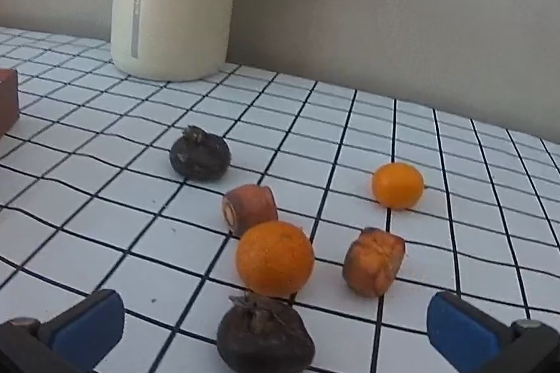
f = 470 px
To fit around the kumquat, the fingers should spread 0.039 m.
Measured from the camera, the dark fruit is 0.185 m away.
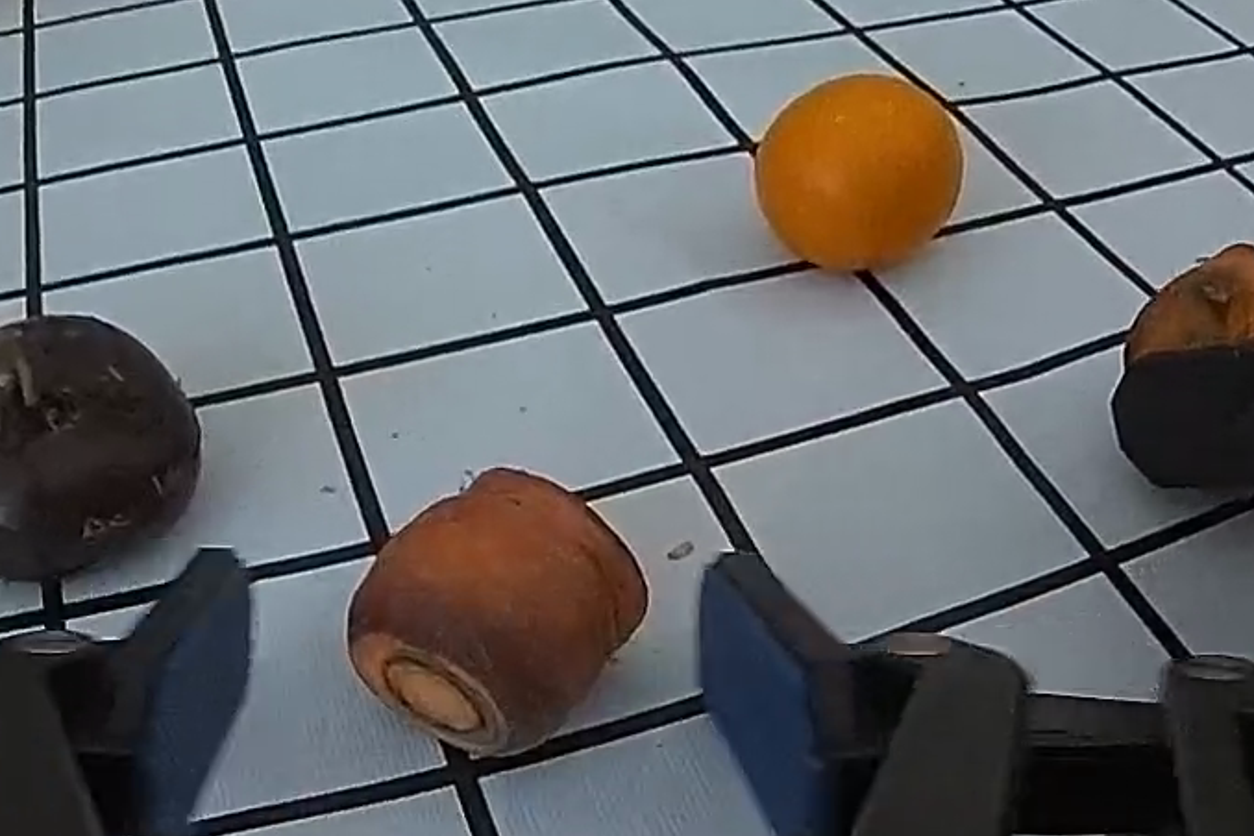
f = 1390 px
To fit around the round orange, the fingers should spread 0.037 m.
Measured from the camera, the round orange is 0.221 m away.
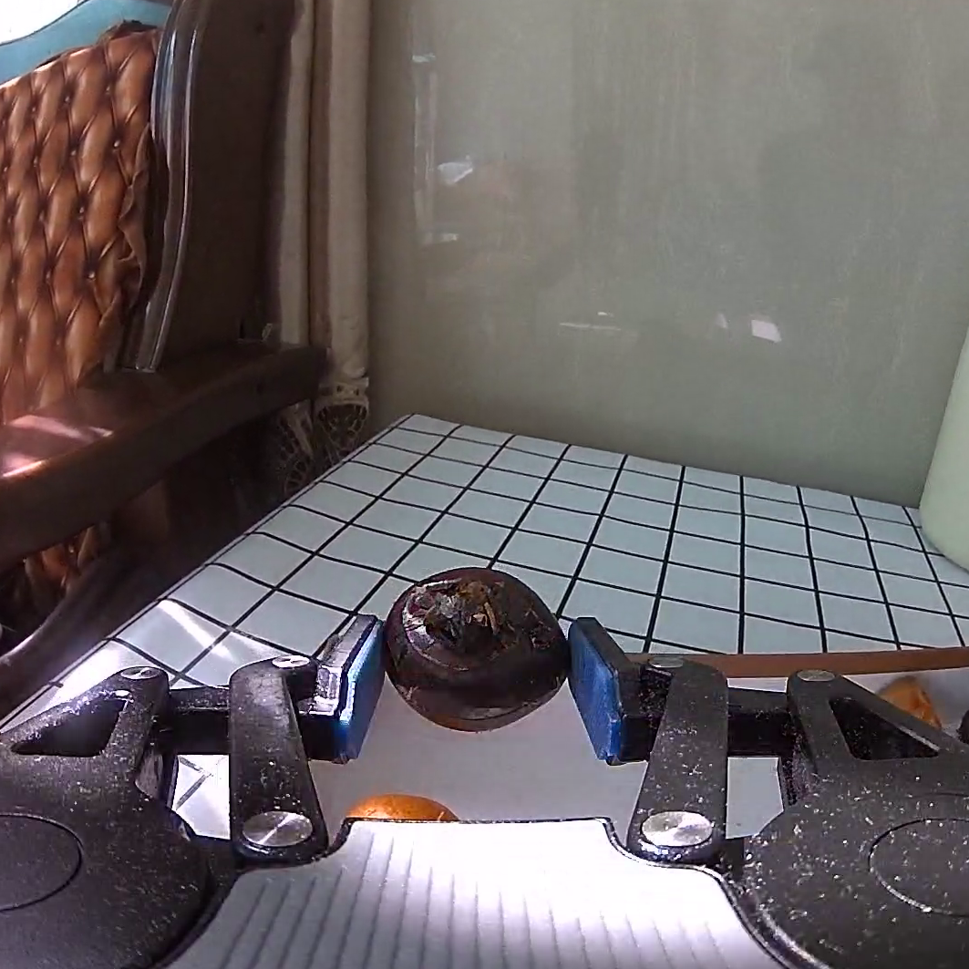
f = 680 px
To fit around the dark brown dried fruit, the fingers should spread 0.037 m.
Measured from the camera, the dark brown dried fruit is 0.135 m away.
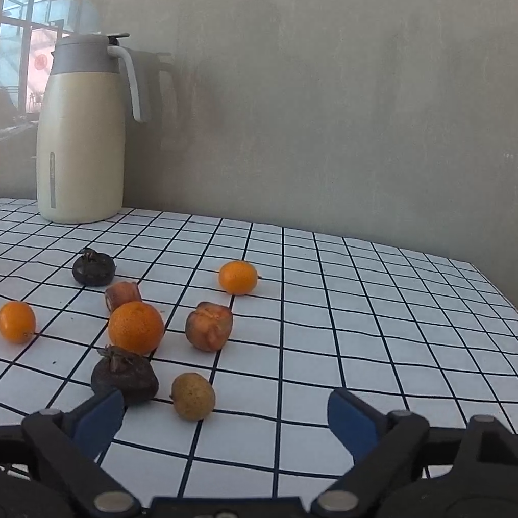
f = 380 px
To fit around the yellow-green fruit, the fingers should spread 0.026 m.
Measured from the camera, the yellow-green fruit is 0.211 m away.
